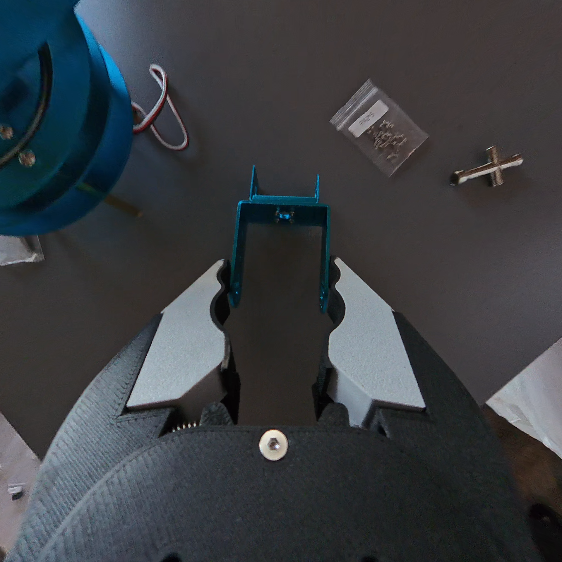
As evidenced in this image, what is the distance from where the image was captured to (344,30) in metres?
0.173

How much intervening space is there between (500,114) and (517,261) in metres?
0.107

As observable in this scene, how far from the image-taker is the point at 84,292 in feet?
0.566

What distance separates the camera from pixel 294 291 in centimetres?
17.1

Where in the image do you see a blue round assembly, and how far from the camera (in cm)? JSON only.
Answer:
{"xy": [45, 121], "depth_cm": 9.9}

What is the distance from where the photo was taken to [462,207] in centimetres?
17.0

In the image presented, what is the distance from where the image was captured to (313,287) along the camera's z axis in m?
0.171

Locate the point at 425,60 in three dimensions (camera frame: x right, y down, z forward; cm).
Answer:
(10.5, -16.0, 17.2)

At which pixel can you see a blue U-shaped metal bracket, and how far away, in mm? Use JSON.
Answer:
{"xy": [282, 206], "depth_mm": 143}

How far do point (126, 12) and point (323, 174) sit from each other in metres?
0.190

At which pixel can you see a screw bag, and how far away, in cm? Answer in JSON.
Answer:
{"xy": [378, 128], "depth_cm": 17.2}

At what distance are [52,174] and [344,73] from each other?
0.192 meters

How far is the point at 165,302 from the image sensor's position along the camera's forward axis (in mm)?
172

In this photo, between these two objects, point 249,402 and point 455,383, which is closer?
point 455,383

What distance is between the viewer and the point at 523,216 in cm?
16.9

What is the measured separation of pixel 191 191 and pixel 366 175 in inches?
5.05

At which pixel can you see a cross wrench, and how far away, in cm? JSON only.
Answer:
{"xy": [489, 167], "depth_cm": 16.2}

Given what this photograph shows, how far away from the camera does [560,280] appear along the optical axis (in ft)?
0.549

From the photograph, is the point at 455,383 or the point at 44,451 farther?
the point at 44,451

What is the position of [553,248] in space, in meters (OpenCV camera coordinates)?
(0.194, -0.023, 0.168)

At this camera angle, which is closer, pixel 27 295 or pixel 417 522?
pixel 417 522
